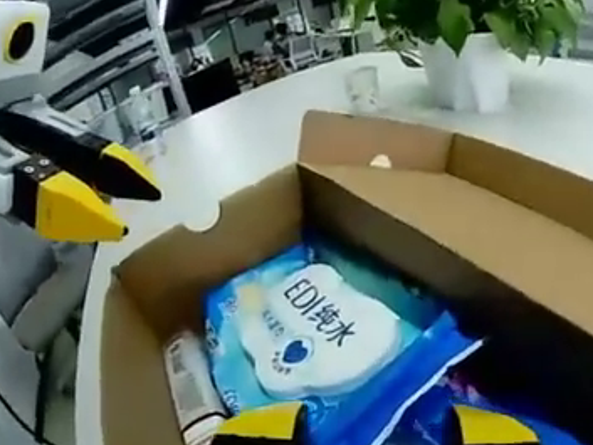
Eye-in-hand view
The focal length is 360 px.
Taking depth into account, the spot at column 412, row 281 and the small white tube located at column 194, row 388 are 14 centimetres apart.
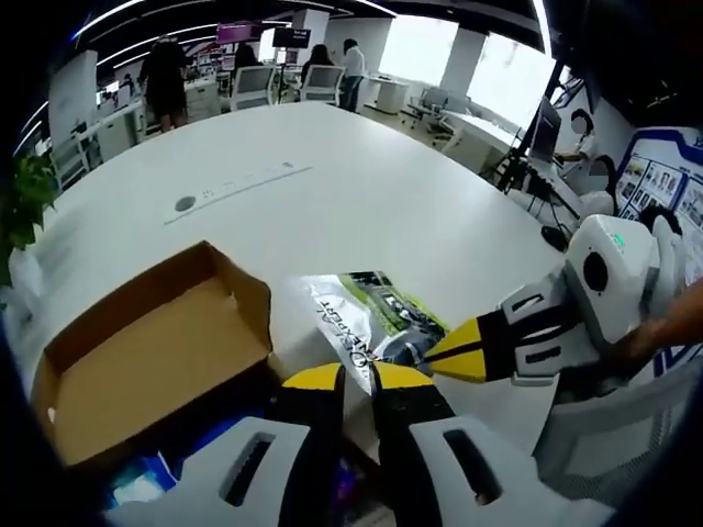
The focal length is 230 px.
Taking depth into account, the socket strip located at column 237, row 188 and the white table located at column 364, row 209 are 22 centimetres apart.
